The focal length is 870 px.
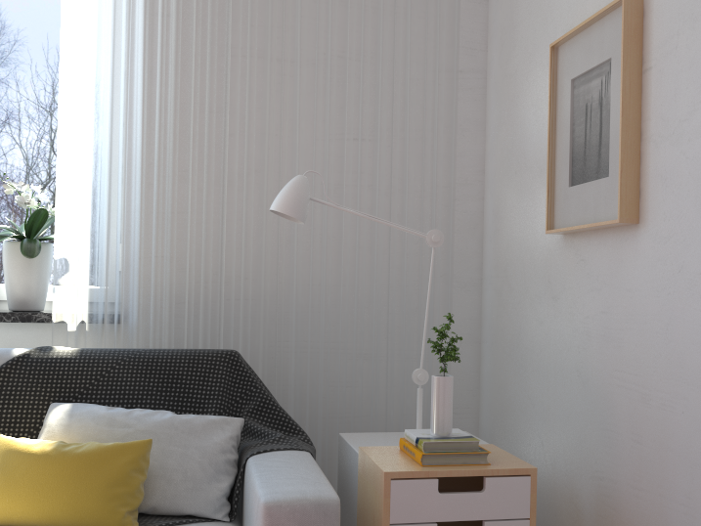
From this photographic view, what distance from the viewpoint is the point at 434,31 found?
2937 mm

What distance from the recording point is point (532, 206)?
2593mm

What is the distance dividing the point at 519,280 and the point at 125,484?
1.31 meters

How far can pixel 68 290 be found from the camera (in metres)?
2.72

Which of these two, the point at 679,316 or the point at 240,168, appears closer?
the point at 679,316

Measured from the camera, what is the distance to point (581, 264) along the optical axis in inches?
88.3

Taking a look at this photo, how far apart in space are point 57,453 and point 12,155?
135 cm

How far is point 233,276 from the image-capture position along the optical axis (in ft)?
9.27

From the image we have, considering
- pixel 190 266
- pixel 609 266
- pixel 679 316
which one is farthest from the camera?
pixel 190 266

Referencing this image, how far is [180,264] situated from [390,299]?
0.70 m

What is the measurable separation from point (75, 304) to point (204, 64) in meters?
0.85

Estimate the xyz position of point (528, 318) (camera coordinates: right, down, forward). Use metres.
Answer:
(0.54, 0.17, 2.60)

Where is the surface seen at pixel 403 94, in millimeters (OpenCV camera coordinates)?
(178, -565, 2915)

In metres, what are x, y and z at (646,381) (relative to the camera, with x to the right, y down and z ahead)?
(0.66, 0.26, 1.89)

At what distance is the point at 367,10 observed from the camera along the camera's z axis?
293cm

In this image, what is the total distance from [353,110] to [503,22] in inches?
23.2

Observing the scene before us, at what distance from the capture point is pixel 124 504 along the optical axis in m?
2.01

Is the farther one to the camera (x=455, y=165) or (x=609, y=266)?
(x=455, y=165)

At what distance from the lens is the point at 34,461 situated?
2045 mm

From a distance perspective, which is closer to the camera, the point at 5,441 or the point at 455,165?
the point at 5,441

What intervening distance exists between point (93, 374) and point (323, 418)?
0.77 meters

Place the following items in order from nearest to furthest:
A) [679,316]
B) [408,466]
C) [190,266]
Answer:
[679,316] < [408,466] < [190,266]

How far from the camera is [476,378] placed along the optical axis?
302 centimetres
